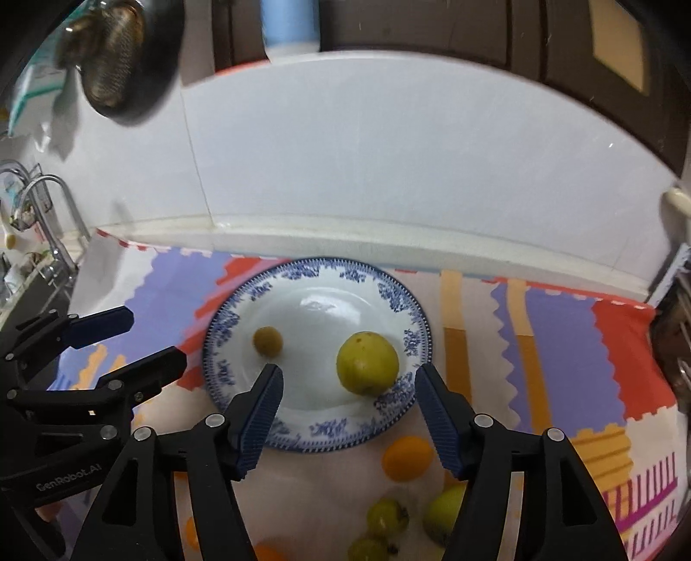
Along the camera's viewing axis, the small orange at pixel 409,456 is 15 cm out.
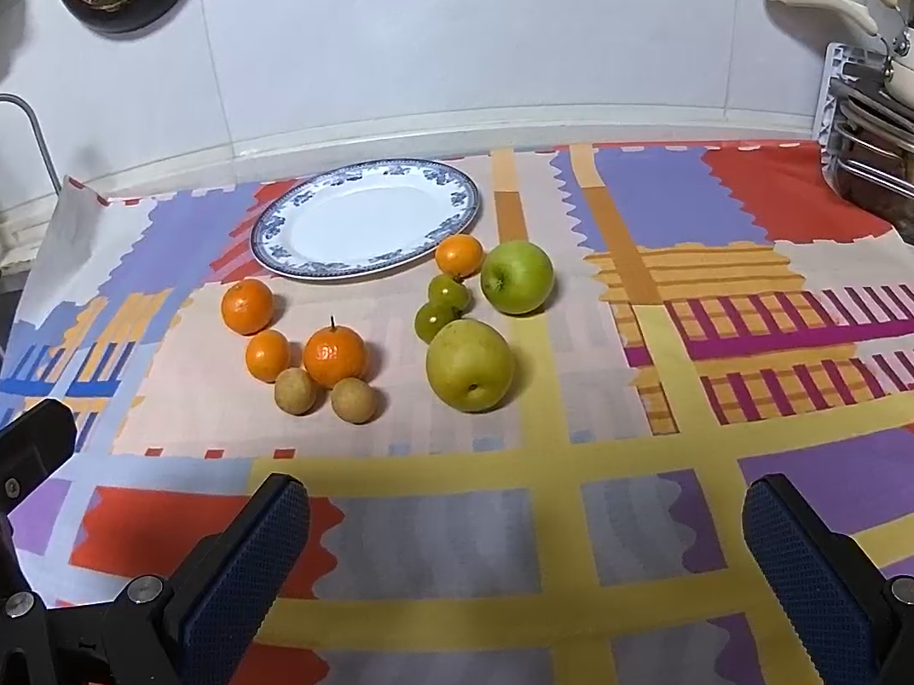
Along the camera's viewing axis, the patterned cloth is 20 cm out.
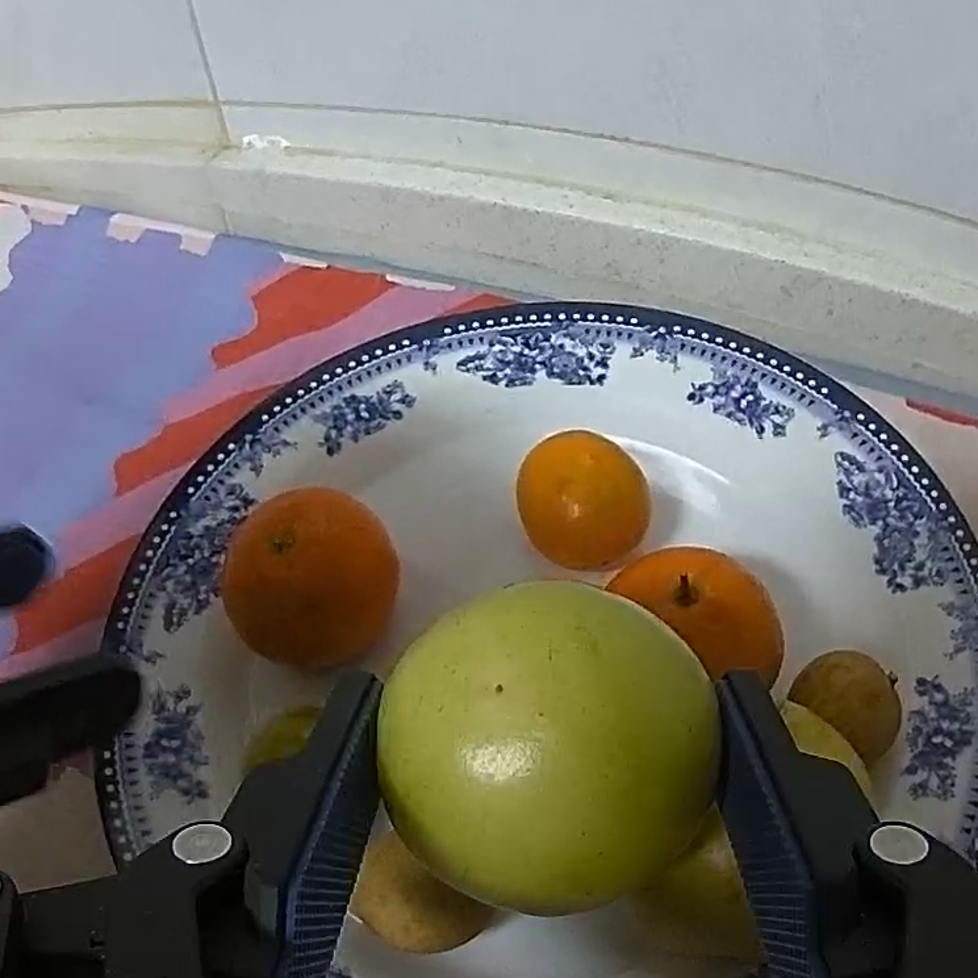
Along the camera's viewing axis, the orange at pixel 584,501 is 18 cm out.
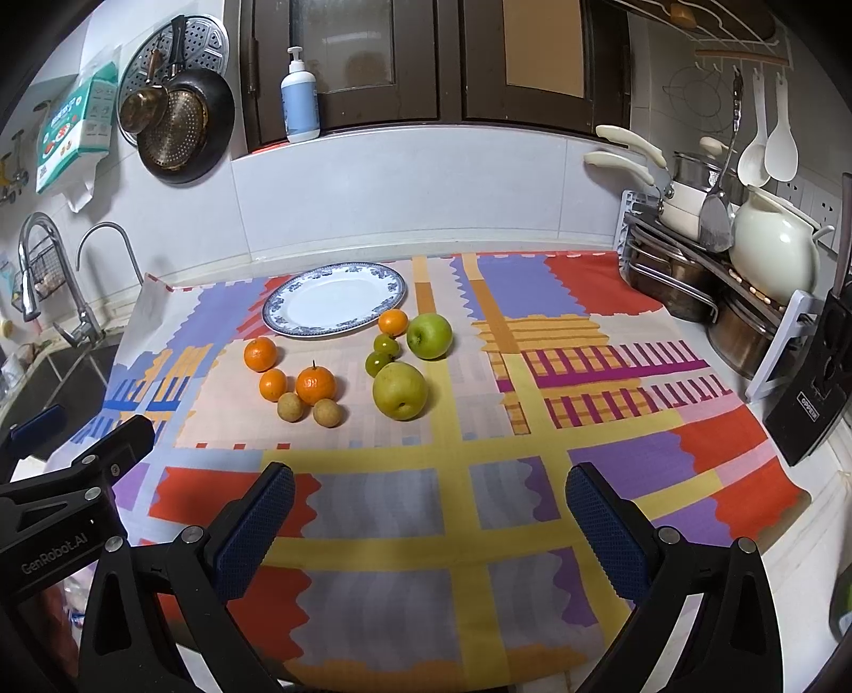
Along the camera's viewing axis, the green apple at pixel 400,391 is 28 cm out.
